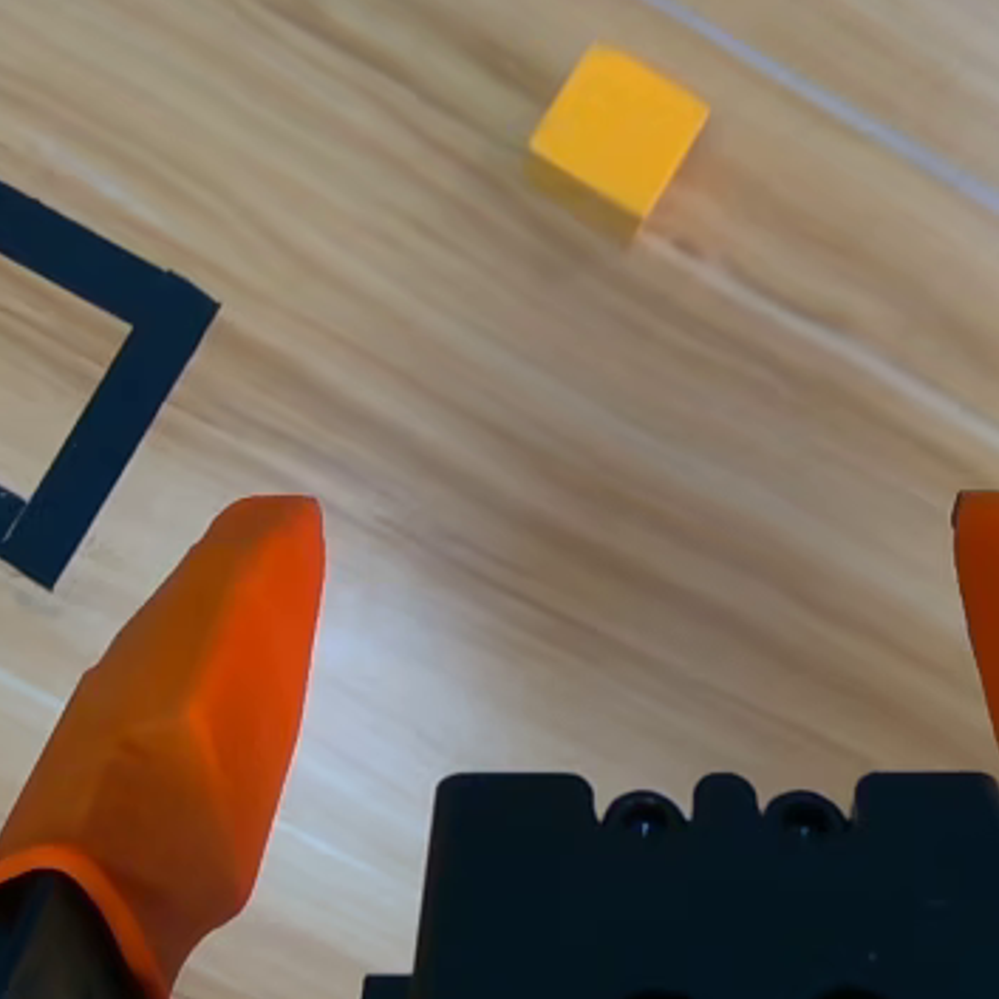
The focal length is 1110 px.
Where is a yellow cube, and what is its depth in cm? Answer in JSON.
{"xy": [618, 128], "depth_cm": 31.5}
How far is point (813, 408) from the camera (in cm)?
35.9
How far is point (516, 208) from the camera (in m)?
0.35
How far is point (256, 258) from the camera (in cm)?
34.5
